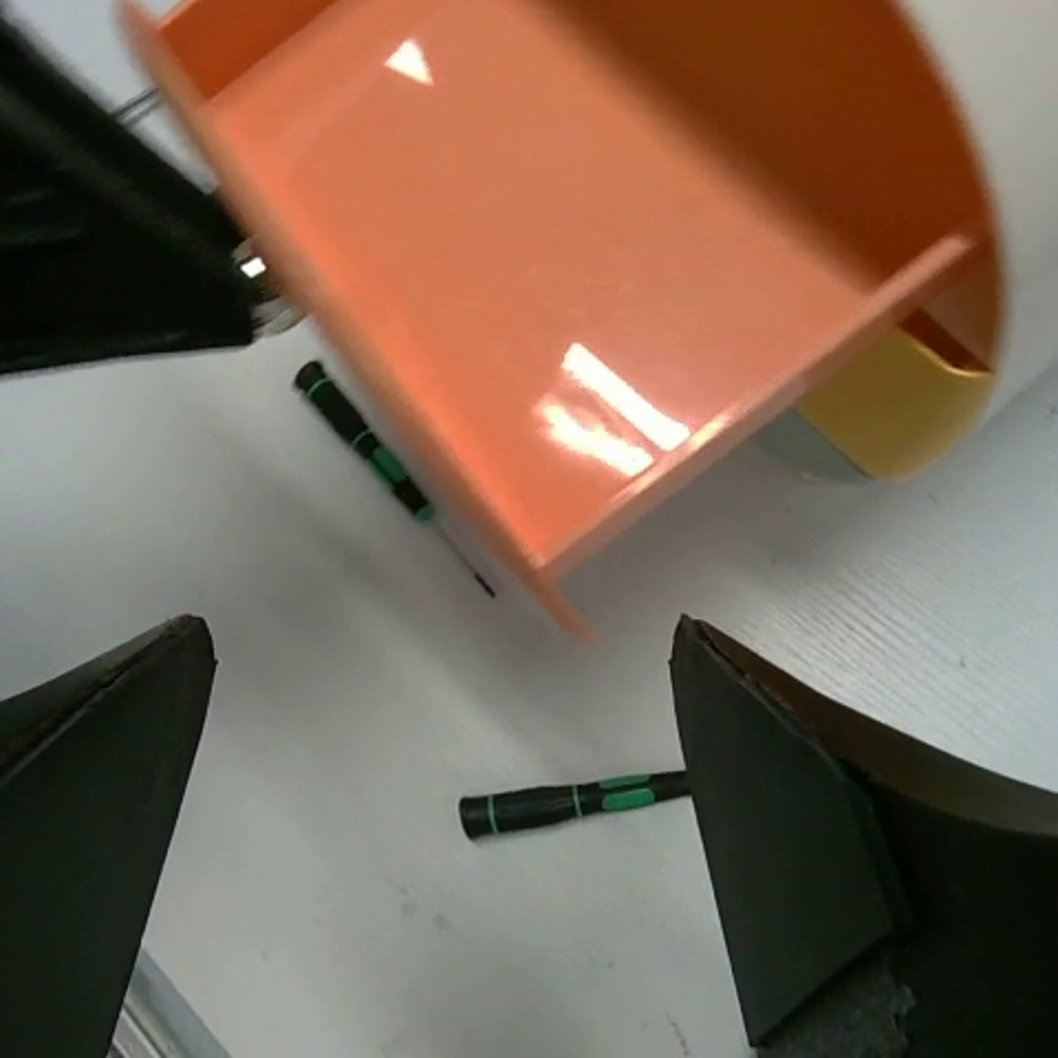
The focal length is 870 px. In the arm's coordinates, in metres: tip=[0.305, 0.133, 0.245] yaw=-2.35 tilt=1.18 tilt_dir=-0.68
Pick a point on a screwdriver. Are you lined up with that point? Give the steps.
Screwdriver: pixel (322, 391)
Going straight down, the gripper lands at: (584, 728)
Offset right in the image ≈ -0.120 m
Offset up in the image ≈ 0.158 m
Image right, in the arm's axes = (cos(yaw), sin(yaw)) = (cos(-2.35), sin(-2.35)) = (-0.703, -0.711)
Image up, in the arm's axes = (-sin(yaw), cos(yaw)) = (0.711, -0.703)
Move = offset right × image right + offset up × image up = -0.120 × (-0.703, -0.711) + 0.158 × (0.711, -0.703) = (0.197, -0.026) m
Goal = tip + move = (0.305, 0.133) + (0.197, -0.026) = (0.502, 0.107) m
Length of the move = √(0.197² + (-0.026)²) = 0.199 m
Lined up (within 0.02 m)? 0.199 ≥ 0.02, so no
